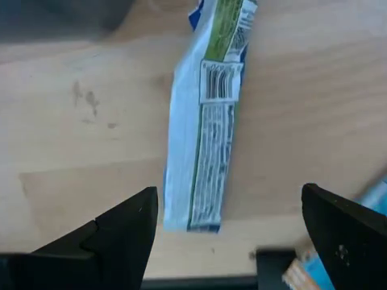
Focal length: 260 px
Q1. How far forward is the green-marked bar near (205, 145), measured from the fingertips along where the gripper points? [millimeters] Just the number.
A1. 23

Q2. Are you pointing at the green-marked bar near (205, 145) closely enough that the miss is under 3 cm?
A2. yes

